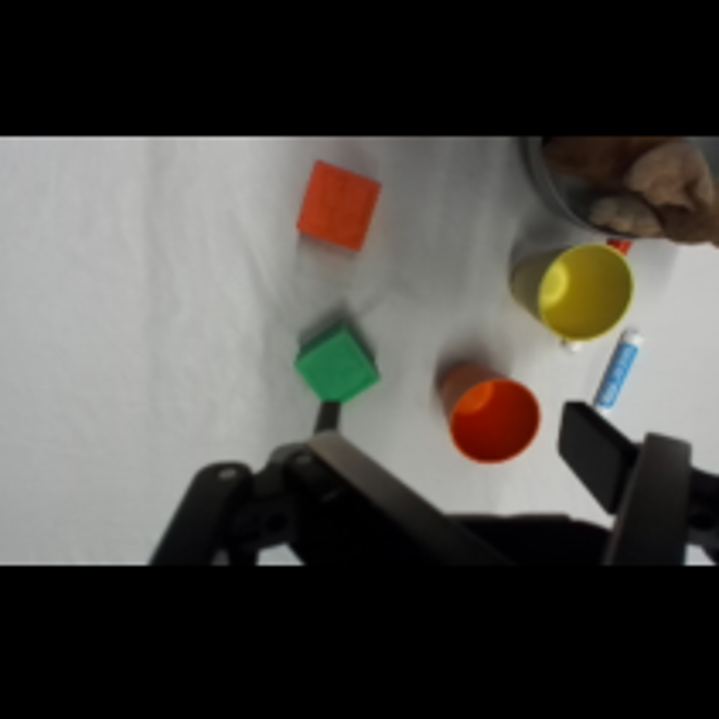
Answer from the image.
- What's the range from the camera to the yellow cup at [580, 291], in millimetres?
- roughly 389 mm
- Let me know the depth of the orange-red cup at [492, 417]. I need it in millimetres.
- roughly 416 mm
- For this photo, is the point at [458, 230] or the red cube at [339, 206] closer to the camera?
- the red cube at [339, 206]
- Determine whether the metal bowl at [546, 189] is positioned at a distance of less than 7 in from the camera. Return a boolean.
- false
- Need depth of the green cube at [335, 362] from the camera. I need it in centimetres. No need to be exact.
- roughly 37 cm
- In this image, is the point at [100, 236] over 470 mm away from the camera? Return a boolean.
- false
